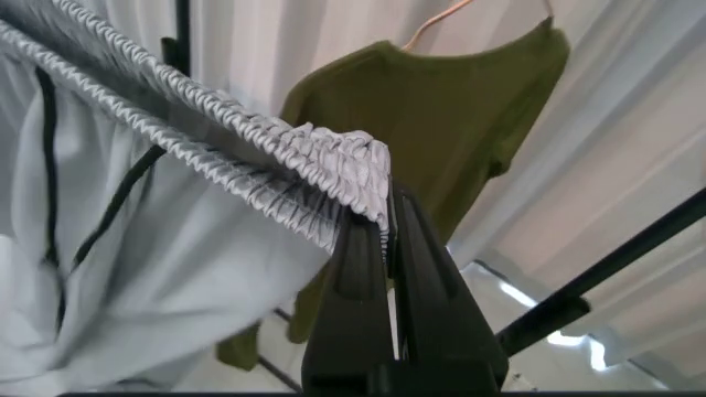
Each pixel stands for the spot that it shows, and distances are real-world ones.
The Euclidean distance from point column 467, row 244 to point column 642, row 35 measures 0.789 m.
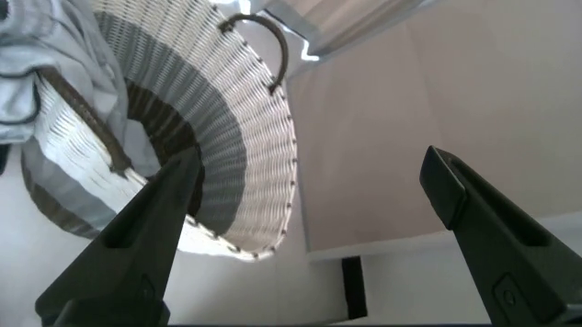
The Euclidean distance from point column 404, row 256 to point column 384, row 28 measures 0.842 m.
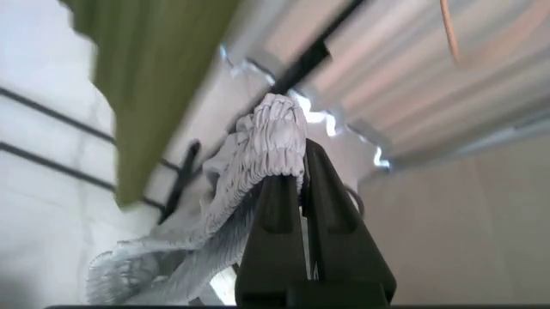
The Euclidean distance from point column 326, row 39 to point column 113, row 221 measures 0.793 m.
